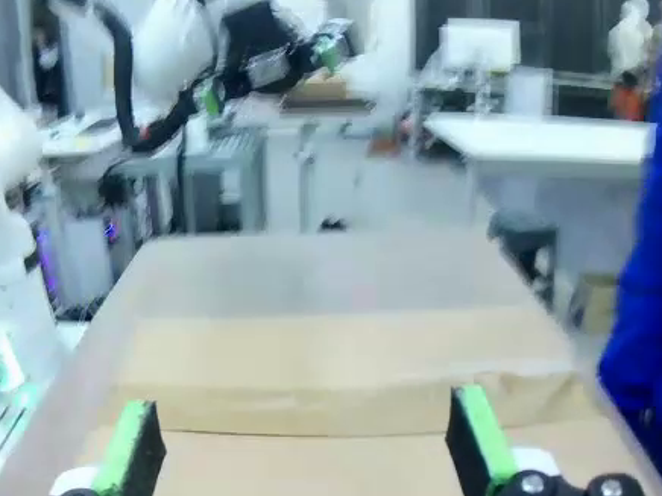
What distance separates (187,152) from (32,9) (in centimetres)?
397.4

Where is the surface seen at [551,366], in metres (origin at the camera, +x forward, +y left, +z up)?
(0.399, -0.173, -0.091)

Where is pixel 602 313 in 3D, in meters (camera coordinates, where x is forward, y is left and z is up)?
(2.124, -1.149, -0.270)

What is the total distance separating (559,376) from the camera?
385mm

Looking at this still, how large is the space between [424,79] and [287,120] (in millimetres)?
3153

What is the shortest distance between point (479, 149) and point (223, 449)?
1.395 m

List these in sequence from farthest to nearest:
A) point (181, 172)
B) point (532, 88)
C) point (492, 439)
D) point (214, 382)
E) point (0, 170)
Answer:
point (532, 88) → point (181, 172) → point (0, 170) → point (214, 382) → point (492, 439)

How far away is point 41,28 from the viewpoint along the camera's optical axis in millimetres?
4654

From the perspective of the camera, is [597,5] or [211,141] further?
[597,5]

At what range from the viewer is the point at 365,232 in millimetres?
957

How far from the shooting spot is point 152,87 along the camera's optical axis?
0.585 metres

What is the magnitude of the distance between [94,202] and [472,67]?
3.958 m

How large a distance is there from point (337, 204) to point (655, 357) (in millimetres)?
2801

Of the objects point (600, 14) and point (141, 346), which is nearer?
point (141, 346)

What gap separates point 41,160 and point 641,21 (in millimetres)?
5447

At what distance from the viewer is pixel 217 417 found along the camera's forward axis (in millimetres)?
338

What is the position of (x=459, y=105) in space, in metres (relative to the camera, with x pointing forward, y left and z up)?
(5.150, -1.264, 1.381)

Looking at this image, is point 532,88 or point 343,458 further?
point 532,88

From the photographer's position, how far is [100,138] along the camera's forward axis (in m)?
2.178

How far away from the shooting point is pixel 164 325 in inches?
17.37

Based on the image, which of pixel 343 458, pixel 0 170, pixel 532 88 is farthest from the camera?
pixel 532 88

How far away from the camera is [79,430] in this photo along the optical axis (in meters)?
0.463

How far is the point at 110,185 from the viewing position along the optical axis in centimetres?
208.0
